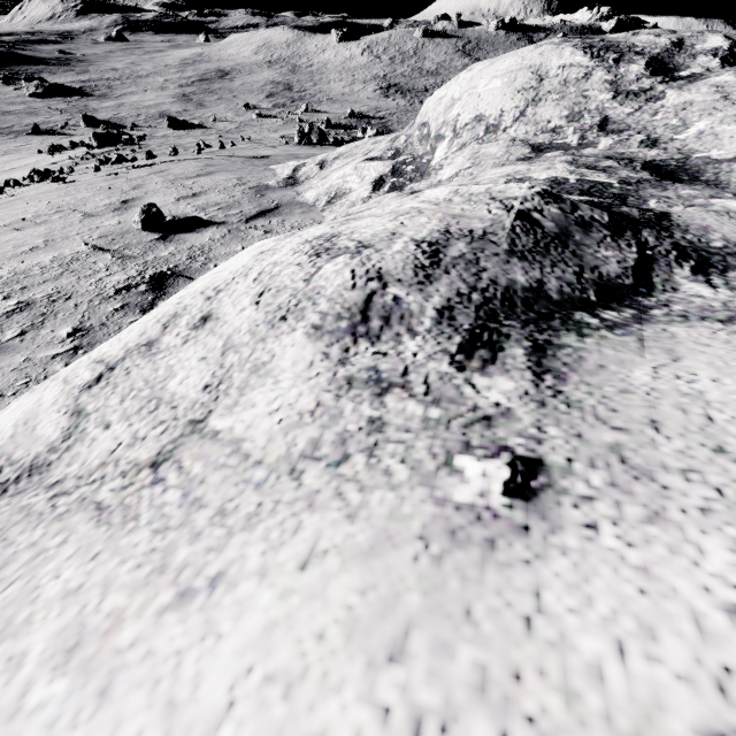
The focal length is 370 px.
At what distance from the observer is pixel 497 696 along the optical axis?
1.76 ft

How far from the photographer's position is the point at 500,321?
142cm

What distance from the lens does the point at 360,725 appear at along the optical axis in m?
0.54

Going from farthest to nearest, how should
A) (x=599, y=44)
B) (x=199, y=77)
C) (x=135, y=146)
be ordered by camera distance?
(x=199, y=77) → (x=135, y=146) → (x=599, y=44)

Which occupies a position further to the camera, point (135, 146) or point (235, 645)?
point (135, 146)

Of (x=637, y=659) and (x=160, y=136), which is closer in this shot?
(x=637, y=659)

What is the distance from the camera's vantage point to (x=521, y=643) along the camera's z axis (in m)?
0.59

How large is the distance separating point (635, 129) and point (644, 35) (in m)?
2.24

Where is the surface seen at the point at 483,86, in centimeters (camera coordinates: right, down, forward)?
(134, -326, 427)

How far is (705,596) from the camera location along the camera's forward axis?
602 mm

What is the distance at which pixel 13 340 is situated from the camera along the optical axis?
238cm

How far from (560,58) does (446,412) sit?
483 cm

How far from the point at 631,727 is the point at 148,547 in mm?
999

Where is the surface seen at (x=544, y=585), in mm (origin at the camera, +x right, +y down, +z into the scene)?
(316, 390, 658)

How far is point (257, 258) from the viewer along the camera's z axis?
2086mm

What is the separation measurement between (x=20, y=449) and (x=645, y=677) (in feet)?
6.47

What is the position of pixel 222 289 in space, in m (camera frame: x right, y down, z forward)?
(-0.74, -0.40, 1.86)

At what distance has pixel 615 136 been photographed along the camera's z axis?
10.8ft

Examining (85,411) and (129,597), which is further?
(85,411)

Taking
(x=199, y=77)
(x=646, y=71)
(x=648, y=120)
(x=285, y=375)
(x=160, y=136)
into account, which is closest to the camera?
(x=285, y=375)

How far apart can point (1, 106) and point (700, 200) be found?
84135mm

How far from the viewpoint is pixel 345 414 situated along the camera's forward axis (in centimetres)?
116

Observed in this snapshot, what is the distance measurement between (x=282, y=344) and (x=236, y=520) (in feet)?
2.29
